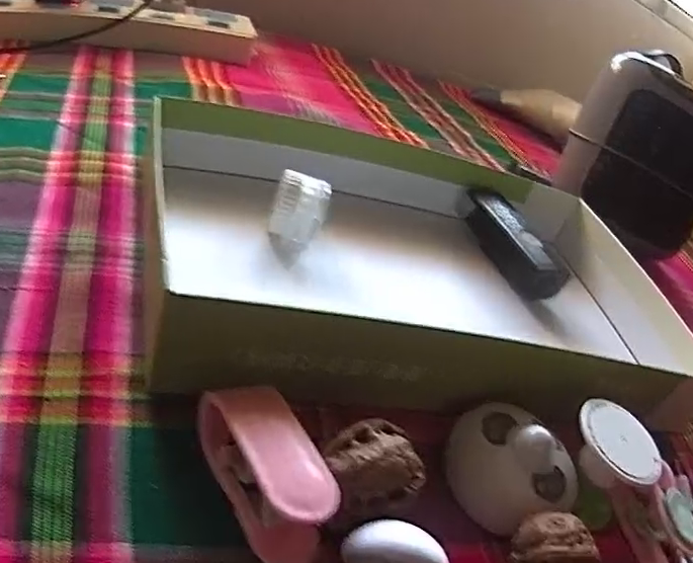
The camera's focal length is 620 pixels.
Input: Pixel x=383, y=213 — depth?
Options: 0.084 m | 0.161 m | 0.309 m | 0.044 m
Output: 0.309 m
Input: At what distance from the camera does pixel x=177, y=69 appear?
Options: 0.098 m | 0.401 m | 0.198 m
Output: 0.401 m
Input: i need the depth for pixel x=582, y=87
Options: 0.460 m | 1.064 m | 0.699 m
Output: 0.699 m
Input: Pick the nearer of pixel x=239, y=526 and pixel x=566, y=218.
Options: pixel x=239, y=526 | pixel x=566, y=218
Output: pixel x=239, y=526
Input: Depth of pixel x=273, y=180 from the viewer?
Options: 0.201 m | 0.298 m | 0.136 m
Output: 0.298 m
